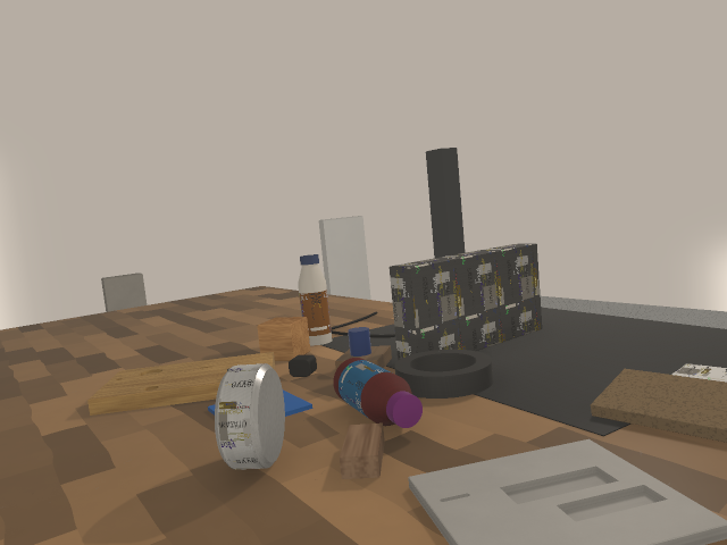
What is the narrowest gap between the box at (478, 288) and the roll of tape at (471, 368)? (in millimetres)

7 mm

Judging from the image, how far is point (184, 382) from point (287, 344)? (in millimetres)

167 mm

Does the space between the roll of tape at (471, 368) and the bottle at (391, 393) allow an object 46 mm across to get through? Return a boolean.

false

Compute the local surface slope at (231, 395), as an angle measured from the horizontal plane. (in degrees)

48 degrees

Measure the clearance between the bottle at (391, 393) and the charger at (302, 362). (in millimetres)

127 mm

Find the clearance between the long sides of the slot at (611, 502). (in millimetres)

21 mm

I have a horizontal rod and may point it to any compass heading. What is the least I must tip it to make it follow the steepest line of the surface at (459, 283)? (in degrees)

90 degrees

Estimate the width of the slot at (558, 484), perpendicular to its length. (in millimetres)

24 mm

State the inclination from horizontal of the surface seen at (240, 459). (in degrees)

57 degrees

